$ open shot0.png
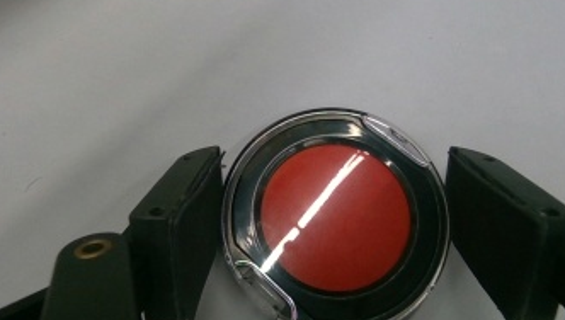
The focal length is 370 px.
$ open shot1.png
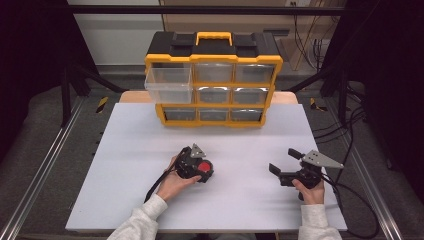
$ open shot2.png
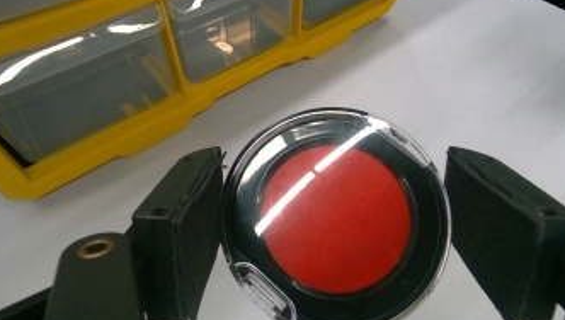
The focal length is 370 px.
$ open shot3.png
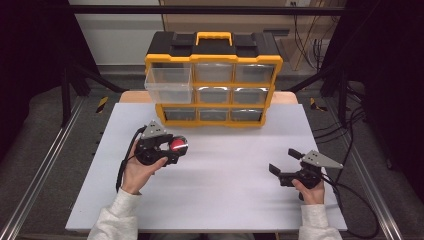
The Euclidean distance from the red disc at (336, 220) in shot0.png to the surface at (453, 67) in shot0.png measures 7.8 cm.
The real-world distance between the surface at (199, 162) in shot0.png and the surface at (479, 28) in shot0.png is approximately 11.4 cm.
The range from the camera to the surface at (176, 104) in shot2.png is 29.2 cm.
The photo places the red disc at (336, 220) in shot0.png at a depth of 8.5 cm.
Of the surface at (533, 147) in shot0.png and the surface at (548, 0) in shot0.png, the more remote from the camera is the surface at (548, 0) in shot0.png.
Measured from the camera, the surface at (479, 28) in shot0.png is 13.2 cm away.
